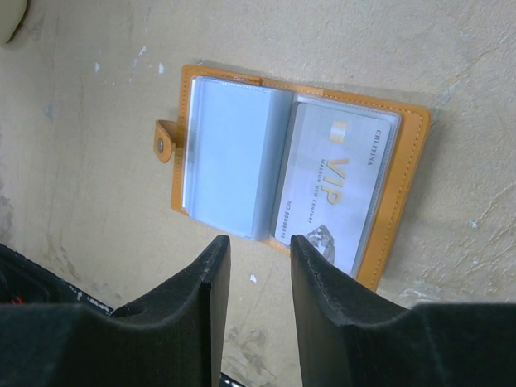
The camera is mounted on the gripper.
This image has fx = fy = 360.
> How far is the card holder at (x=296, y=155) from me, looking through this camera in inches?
about 8.2 in
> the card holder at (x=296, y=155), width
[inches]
about 3.8 in
